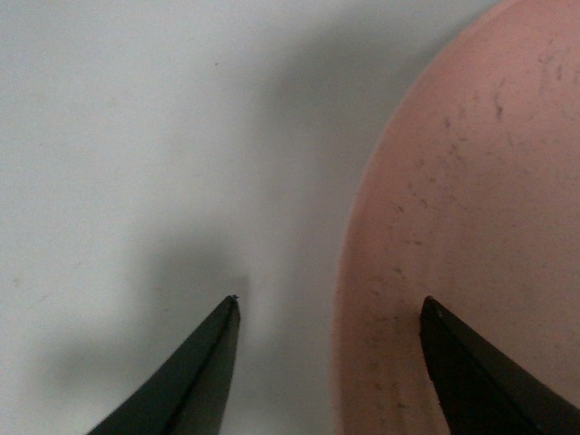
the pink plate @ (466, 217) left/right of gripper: Right.
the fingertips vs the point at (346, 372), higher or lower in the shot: Higher.
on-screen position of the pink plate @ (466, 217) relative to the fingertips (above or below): Above.
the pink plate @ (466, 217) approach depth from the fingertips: 0.018 m.
